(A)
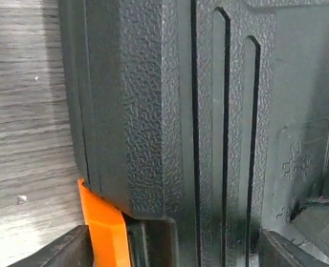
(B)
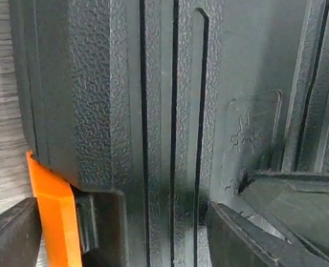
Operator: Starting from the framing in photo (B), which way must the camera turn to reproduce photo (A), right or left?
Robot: left
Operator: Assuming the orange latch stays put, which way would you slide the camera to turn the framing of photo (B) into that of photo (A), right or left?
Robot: left
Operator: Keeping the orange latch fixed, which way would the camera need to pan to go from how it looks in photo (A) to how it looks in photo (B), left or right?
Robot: right
